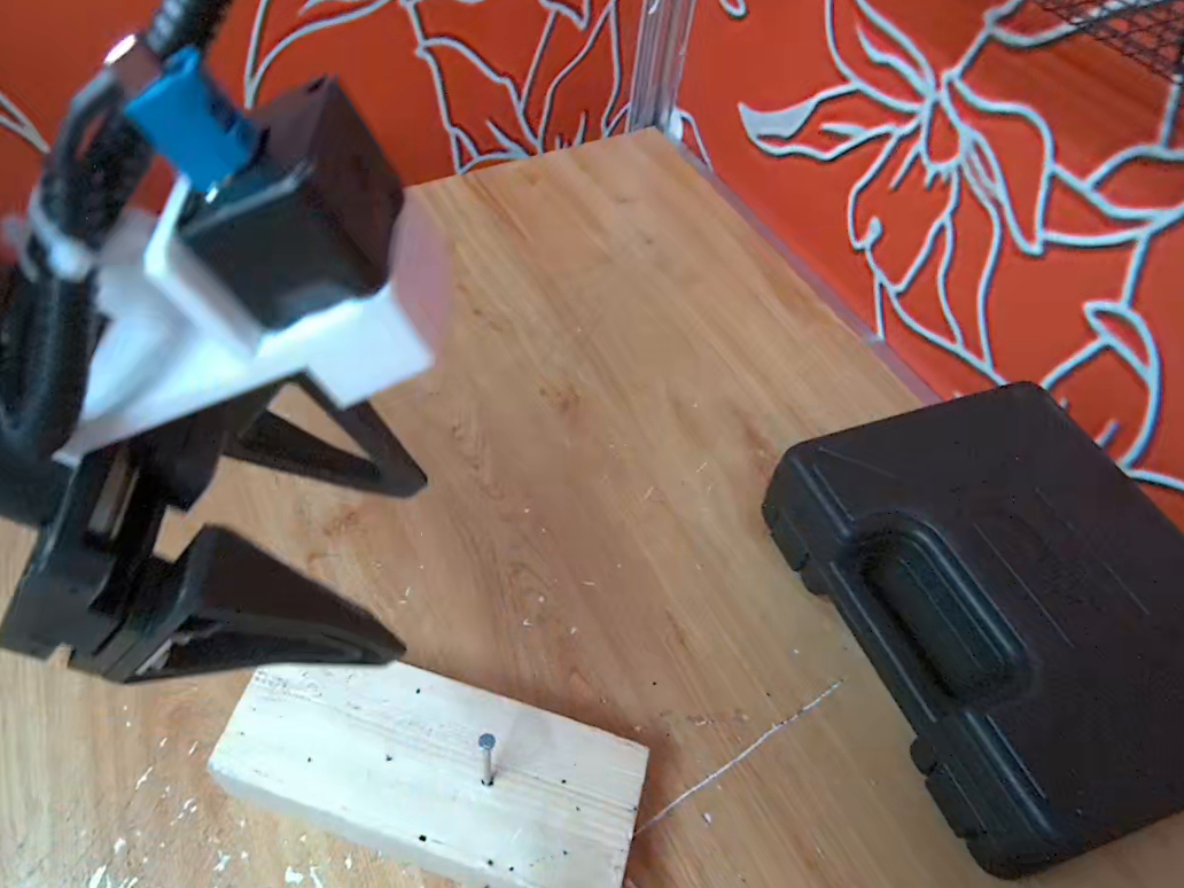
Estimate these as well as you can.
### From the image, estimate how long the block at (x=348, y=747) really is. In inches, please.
8.0 in end to end.

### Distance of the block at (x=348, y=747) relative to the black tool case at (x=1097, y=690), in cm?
Estimated: 36.7 cm.

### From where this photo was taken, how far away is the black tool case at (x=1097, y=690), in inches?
Close to 14.7 in.

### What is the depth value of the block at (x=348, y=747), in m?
0.382 m, roughly.

